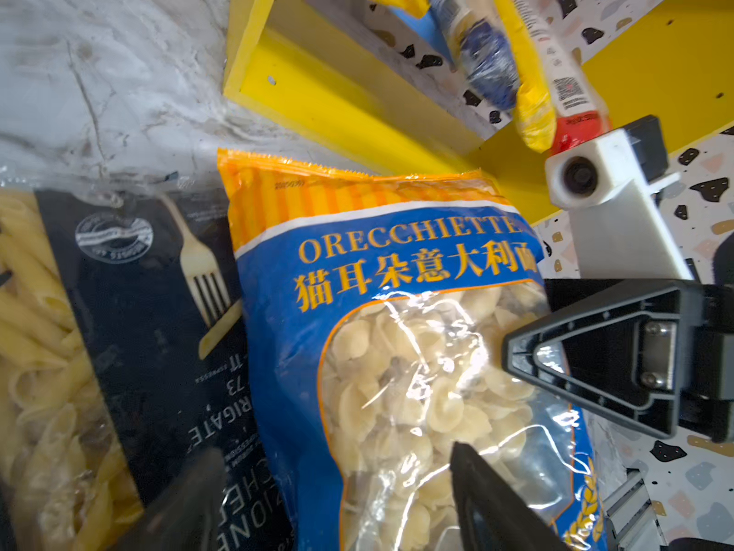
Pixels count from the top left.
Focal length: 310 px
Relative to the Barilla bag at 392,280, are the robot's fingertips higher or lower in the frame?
The robot's fingertips are lower in the frame.
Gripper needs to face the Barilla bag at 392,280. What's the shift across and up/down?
The offset is 0.026 metres right and 0.028 metres up.
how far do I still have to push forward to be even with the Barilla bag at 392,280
That'd be 0.067 metres.
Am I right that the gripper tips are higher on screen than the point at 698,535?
Yes.
